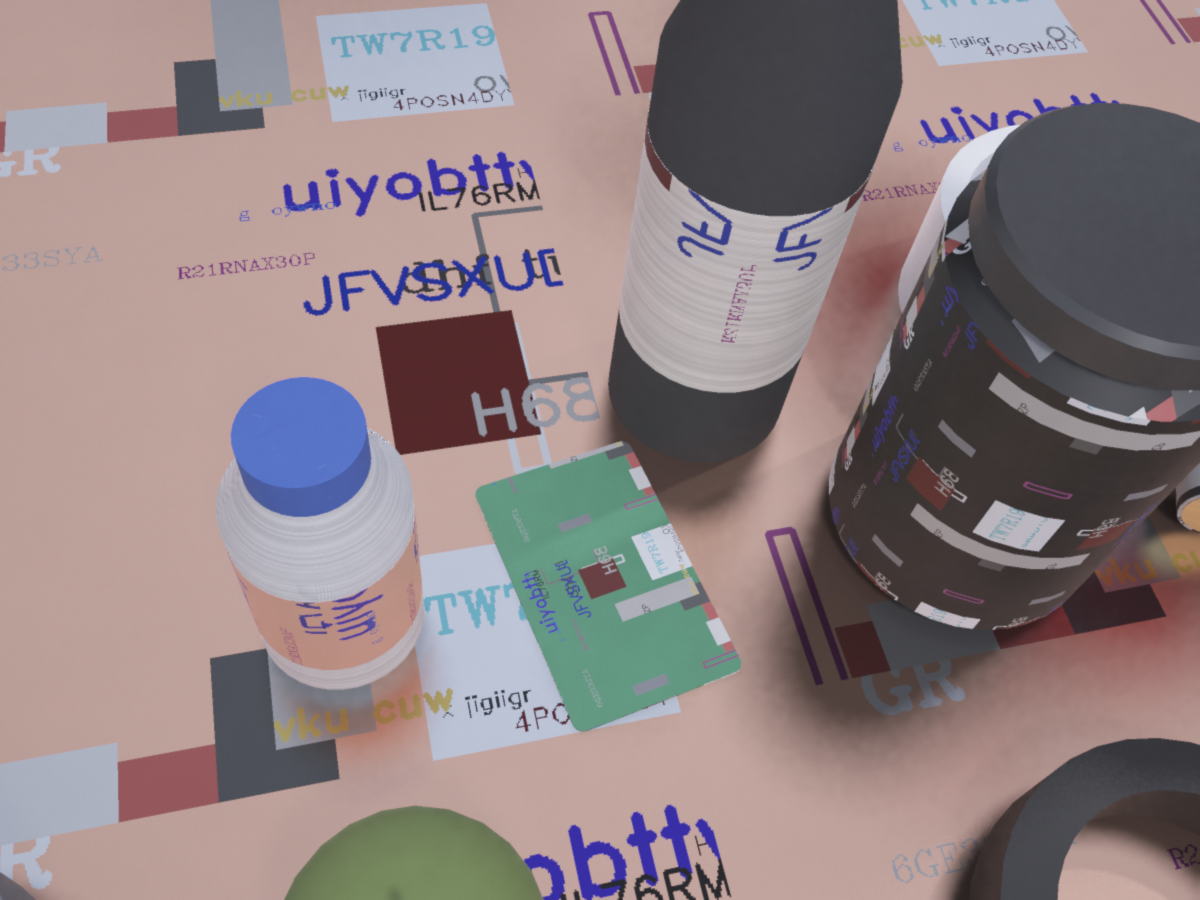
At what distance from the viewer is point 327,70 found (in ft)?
1.55

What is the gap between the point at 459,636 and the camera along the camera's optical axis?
34.7 cm

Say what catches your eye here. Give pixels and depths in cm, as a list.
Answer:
- jar (1035, 373): 26.4 cm
- card (605, 585): 35.9 cm

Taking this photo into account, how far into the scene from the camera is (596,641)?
1.144 ft

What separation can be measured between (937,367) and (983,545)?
0.06 metres

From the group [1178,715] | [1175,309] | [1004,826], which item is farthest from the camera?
[1178,715]

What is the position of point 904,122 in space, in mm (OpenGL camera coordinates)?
(125, 135, -484)

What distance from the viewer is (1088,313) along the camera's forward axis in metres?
0.25

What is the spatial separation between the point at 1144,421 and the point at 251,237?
0.30 metres

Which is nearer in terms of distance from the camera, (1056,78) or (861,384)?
(861,384)

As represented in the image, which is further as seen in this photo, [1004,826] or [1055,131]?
[1004,826]

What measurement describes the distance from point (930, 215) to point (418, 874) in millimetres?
274

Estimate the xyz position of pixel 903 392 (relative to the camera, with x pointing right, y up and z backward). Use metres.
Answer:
(0.080, 0.015, -0.311)

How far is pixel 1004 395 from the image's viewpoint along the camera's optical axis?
0.900ft

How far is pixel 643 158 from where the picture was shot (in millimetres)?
311

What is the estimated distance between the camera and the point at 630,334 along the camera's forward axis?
357 mm

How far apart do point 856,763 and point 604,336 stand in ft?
0.54

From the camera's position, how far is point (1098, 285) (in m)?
0.25
